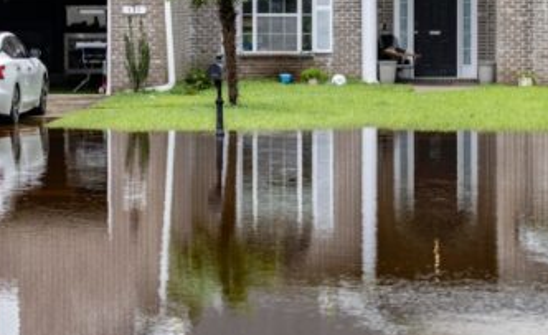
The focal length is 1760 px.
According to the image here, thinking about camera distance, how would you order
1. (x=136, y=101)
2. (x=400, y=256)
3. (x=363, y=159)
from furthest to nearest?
(x=136, y=101) → (x=363, y=159) → (x=400, y=256)

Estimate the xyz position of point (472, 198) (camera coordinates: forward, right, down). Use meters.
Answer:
(16.40, 1.84, 0.29)

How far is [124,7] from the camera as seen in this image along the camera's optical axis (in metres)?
32.9

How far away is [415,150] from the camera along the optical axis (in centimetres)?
2148

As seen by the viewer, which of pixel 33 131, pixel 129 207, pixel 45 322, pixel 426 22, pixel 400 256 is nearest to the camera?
pixel 45 322

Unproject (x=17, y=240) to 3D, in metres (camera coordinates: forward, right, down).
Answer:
(13.50, -1.97, 0.56)

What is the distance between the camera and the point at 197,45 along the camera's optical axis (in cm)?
3577

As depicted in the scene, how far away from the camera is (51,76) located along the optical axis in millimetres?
39569

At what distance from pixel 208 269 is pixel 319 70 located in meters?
24.0

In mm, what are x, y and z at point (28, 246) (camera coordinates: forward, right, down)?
(13149, -1833, 593)

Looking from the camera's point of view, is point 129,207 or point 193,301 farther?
point 129,207

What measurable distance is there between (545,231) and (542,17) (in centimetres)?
2083

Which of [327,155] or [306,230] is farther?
[327,155]

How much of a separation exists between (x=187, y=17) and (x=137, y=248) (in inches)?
868

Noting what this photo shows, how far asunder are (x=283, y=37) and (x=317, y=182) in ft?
61.1

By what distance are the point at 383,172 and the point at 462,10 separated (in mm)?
18928

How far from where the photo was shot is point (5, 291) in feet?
36.8

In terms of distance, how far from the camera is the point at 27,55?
27.6m

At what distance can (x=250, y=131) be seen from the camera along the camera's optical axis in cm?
2450

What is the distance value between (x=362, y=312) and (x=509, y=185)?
290 inches

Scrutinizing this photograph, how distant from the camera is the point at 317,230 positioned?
1420 centimetres

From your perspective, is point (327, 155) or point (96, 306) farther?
point (327, 155)

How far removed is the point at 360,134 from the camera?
24.0 meters
